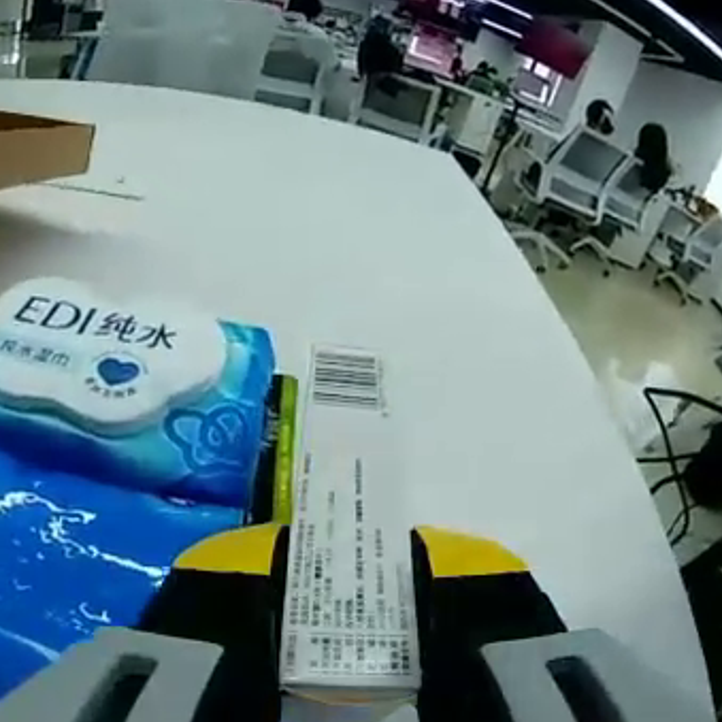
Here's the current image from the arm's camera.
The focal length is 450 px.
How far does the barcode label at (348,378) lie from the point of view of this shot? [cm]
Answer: It's 13.5 cm away.
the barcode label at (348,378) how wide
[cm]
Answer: roughly 2.1 cm
